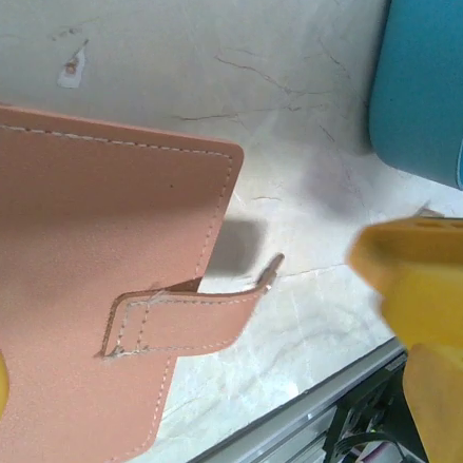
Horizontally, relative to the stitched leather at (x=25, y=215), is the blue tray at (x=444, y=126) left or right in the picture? right
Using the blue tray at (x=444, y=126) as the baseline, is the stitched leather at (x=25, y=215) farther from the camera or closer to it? closer
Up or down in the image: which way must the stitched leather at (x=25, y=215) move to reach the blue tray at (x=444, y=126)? up
